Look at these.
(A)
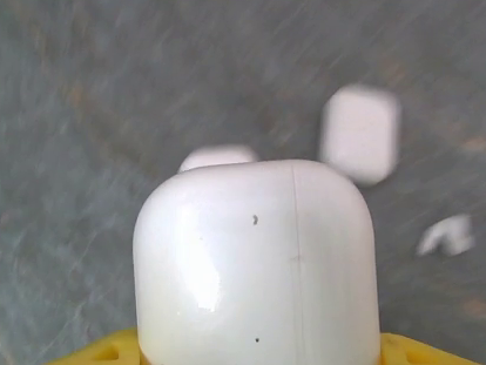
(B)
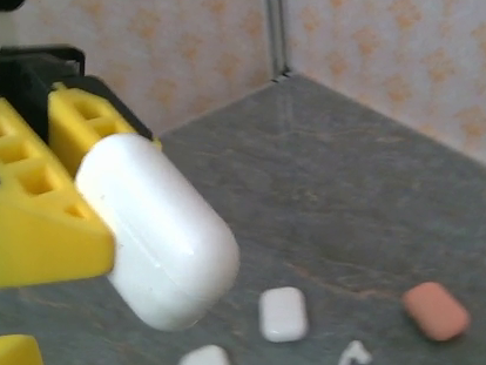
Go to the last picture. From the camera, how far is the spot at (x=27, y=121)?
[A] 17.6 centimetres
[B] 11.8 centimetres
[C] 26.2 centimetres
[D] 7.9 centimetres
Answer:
A
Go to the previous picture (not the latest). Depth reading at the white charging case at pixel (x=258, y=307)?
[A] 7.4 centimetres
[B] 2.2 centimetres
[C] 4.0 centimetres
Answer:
A
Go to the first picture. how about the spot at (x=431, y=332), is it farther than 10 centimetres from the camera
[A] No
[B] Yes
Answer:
B
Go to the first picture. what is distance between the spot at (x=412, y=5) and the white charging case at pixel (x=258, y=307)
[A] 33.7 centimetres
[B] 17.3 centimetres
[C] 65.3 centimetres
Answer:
A
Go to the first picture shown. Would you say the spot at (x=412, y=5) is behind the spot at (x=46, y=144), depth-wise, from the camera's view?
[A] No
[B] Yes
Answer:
B
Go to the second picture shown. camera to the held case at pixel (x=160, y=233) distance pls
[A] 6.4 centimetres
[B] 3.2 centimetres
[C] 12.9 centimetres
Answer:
C
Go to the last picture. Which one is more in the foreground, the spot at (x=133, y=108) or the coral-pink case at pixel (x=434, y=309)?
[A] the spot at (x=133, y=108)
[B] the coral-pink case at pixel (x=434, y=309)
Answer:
B
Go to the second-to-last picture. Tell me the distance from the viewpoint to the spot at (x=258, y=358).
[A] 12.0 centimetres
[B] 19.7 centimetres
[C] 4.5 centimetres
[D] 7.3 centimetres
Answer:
D
